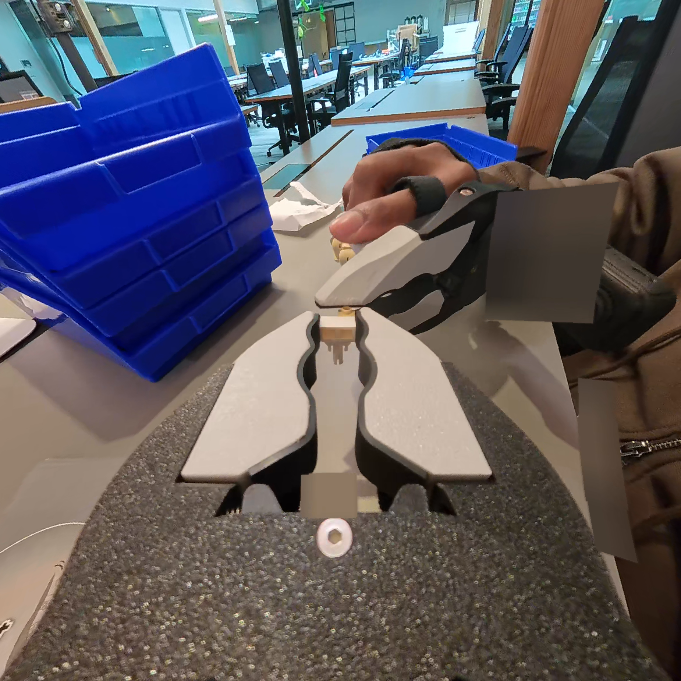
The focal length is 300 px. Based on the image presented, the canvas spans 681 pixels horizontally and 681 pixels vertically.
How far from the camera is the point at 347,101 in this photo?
3851 millimetres

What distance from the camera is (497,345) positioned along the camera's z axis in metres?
0.28

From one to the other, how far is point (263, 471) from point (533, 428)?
0.22 m

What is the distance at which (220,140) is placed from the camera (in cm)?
25.3

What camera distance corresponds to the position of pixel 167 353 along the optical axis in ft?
0.88

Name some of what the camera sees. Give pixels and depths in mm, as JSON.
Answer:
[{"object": "grey table", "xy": [99, 403], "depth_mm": 276}, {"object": "tiny tan stud", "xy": [346, 310], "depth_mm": 143}]

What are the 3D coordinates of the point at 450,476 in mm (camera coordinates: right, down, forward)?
(23, 29, 64)

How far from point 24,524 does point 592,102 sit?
1830 millimetres

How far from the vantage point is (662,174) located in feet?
0.87

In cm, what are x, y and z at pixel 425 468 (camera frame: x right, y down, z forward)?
(1.8, 2.8, 6.5)

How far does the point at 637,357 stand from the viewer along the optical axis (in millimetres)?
223

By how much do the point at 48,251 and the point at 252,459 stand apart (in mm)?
214

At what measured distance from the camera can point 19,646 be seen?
14.9 cm

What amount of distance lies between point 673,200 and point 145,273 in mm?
452

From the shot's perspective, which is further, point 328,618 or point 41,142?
point 41,142

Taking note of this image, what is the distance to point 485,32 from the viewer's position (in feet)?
13.65

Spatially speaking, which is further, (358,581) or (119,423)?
(119,423)

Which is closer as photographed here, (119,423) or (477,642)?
(477,642)
